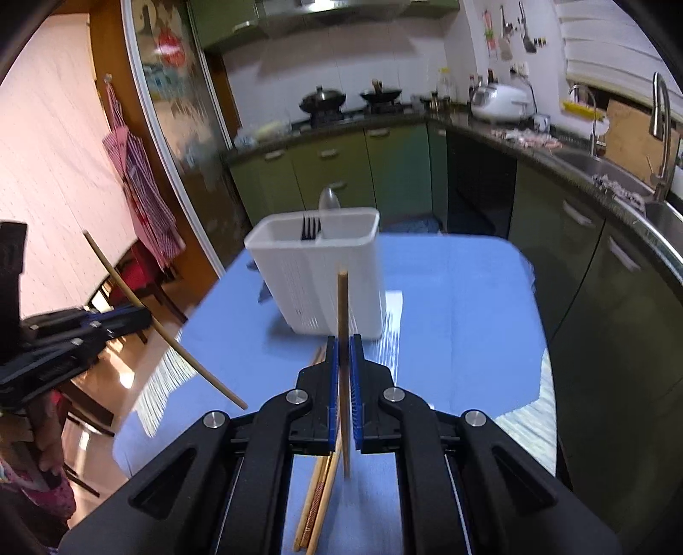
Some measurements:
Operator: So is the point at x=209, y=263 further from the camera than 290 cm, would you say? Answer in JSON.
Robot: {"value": false}
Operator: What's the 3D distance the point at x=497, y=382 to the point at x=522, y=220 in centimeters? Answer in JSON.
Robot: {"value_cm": 74.1}
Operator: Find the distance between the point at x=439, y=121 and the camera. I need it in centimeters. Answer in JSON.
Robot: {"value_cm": 114.7}
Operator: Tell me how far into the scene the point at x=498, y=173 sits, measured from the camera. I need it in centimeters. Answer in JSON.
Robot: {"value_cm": 79.5}
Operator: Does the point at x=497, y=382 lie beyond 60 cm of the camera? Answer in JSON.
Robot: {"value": false}
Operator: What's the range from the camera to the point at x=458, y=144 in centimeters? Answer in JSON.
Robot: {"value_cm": 103.8}
